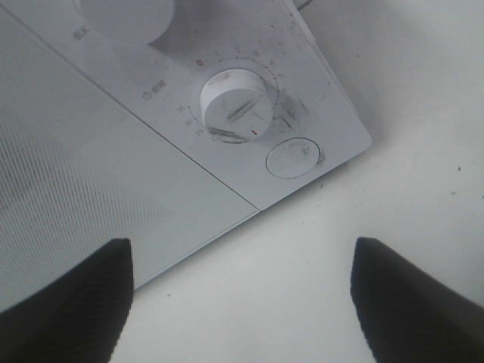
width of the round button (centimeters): 3
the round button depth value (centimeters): 24
